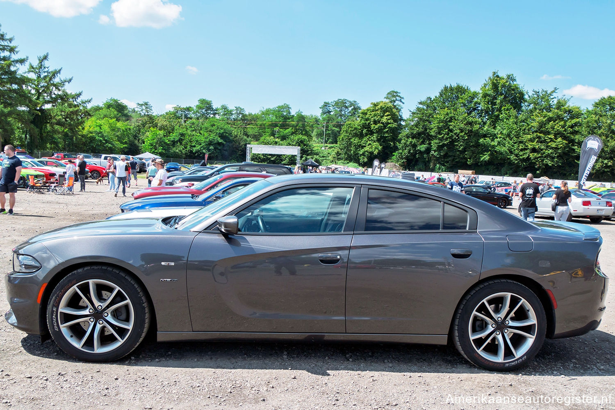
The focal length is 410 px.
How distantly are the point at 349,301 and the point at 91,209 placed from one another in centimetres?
1317

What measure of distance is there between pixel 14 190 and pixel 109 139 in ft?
212

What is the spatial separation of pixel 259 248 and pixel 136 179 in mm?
31654

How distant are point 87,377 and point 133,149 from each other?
80294 millimetres

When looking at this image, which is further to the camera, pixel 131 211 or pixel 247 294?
pixel 131 211

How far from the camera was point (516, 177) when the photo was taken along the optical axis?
5969 cm

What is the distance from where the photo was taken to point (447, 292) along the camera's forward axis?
126 inches

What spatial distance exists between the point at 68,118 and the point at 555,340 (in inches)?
2811

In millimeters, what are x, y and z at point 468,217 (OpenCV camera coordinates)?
(1336, 105, 3379)

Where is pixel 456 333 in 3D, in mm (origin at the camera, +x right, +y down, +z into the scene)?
(1197, 1034, 3270)

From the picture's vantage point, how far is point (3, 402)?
2600mm

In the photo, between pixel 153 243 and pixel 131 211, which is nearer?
pixel 153 243

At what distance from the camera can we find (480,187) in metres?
29.2

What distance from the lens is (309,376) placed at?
310 centimetres

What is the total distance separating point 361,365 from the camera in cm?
334

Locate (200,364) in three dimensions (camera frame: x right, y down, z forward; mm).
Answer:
(-854, 1270, 3242)

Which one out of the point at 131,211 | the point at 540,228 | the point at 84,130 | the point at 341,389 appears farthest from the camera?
the point at 84,130

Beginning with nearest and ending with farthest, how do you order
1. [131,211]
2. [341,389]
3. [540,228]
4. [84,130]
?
[341,389], [540,228], [131,211], [84,130]

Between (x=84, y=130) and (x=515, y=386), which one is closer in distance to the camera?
(x=515, y=386)

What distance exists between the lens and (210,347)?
3.58 metres

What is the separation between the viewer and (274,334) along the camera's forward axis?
10.5 feet

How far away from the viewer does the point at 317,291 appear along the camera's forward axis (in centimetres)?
313

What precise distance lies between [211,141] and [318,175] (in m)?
79.0
